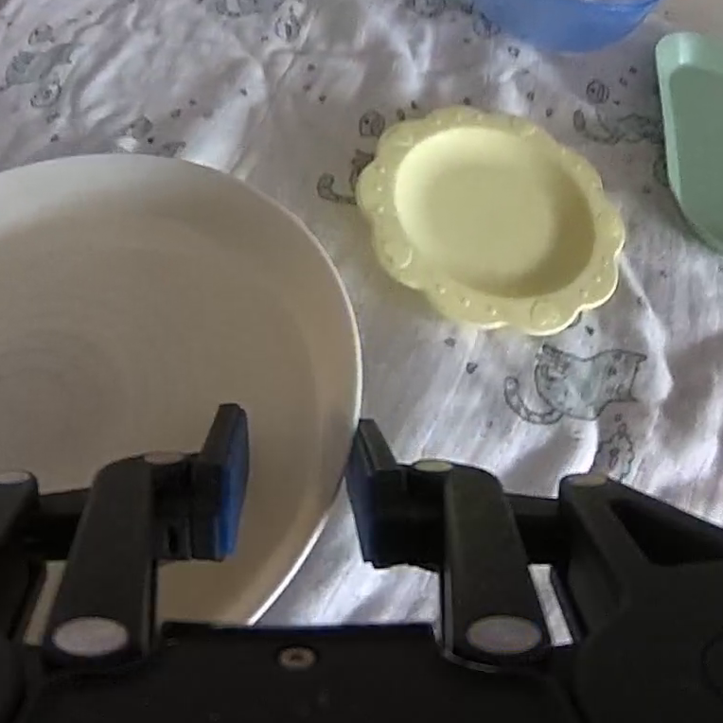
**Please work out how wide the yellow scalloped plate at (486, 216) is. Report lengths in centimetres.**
9.9 cm.

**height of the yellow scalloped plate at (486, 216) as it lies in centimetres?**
1.6 cm.

